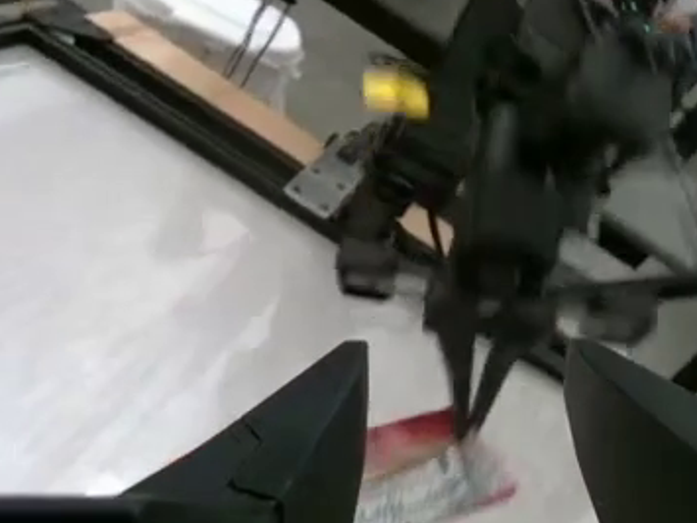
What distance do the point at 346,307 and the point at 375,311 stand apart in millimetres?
31

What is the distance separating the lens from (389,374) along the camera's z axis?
518mm

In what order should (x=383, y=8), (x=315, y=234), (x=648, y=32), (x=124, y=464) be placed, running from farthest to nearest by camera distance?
1. (x=383, y=8)
2. (x=315, y=234)
3. (x=124, y=464)
4. (x=648, y=32)

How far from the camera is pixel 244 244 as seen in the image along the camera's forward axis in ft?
1.824

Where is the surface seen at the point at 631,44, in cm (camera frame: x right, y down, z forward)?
(14.7, -11.3, 31.6)

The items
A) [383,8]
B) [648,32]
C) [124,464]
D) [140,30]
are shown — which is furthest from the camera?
[383,8]

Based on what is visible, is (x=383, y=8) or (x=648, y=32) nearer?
(x=648, y=32)

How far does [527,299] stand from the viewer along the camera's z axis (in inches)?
12.78

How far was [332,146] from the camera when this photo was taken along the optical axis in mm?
727

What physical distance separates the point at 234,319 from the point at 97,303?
0.312 feet

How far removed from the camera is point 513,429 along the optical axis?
537 mm

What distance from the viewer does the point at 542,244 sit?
0.307 meters

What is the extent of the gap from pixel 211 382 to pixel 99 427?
78 millimetres

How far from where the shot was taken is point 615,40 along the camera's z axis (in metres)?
0.315

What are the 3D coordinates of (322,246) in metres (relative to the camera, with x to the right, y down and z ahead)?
(-0.023, -0.014, 0.609)

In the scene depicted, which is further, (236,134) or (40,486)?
(236,134)

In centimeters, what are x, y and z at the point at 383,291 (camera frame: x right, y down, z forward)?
(2.3, 1.9, 39.2)

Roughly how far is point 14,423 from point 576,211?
0.317 metres

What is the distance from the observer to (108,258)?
0.473m

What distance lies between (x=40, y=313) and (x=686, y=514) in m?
0.413

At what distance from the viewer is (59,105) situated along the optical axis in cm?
57.9

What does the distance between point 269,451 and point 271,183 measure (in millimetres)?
565
